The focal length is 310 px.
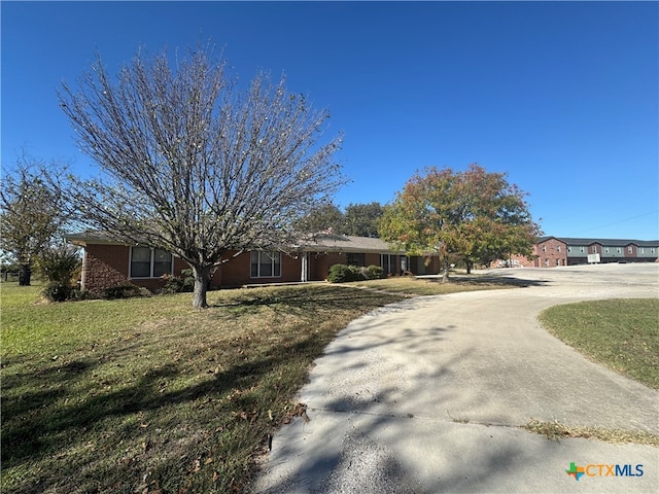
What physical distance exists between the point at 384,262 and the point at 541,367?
69.5 feet

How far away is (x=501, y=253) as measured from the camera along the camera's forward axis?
23.9 metres

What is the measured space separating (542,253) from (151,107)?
75.8 meters

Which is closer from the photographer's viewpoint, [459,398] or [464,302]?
[459,398]

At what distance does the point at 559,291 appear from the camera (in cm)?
1616

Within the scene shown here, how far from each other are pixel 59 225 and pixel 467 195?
65.4 feet

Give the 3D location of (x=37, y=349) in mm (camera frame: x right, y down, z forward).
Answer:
(-4990, 1751, 5277)

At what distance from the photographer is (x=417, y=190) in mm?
20094

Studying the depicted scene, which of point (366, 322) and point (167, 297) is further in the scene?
point (167, 297)

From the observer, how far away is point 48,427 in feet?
9.51

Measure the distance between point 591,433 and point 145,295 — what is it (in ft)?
45.1

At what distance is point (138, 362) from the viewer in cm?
462

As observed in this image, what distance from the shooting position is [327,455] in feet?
8.34

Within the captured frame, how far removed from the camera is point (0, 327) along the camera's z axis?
6.83 metres

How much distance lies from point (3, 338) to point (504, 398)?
869 centimetres

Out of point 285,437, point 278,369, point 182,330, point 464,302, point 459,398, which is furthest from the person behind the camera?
point 464,302

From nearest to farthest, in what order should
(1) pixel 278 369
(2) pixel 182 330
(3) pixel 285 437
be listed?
(3) pixel 285 437 < (1) pixel 278 369 < (2) pixel 182 330

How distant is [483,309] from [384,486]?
8.89 metres

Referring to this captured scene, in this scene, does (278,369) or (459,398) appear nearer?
(459,398)

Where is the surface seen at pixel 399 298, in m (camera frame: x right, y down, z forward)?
(2.73, 2.04, 12.12)

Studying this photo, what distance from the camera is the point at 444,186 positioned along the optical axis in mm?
19562

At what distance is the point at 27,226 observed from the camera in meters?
15.4

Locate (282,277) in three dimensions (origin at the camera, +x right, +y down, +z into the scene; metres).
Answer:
(-2.85, 1.85, 18.77)
